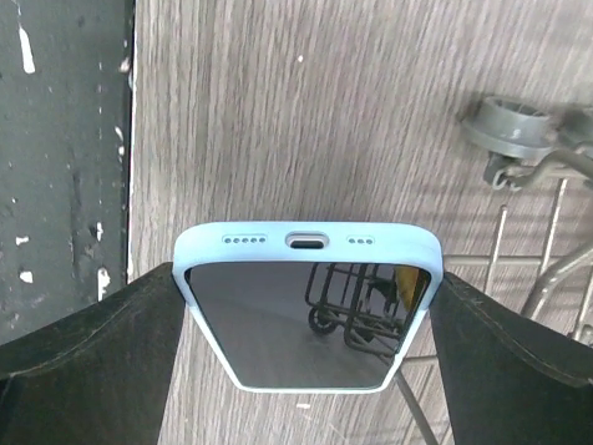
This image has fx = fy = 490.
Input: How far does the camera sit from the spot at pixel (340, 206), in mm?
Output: 217 millimeters
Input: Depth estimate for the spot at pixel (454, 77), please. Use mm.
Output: 198 millimeters
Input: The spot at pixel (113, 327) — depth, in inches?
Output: 3.8 inches
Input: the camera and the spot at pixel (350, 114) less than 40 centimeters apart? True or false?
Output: True
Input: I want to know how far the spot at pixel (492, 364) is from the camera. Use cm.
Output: 9.3 centimeters
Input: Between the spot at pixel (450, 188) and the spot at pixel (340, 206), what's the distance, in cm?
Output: 5.4 centimeters
